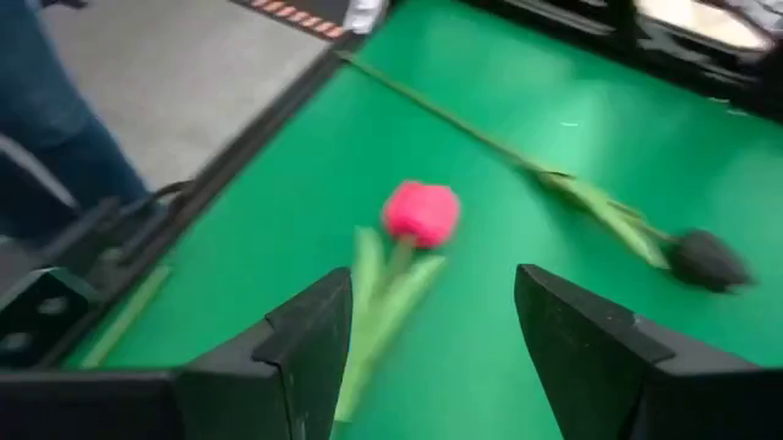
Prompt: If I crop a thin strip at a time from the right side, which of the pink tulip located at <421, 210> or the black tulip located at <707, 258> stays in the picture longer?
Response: the pink tulip

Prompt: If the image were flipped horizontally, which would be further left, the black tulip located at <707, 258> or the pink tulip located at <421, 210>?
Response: the black tulip

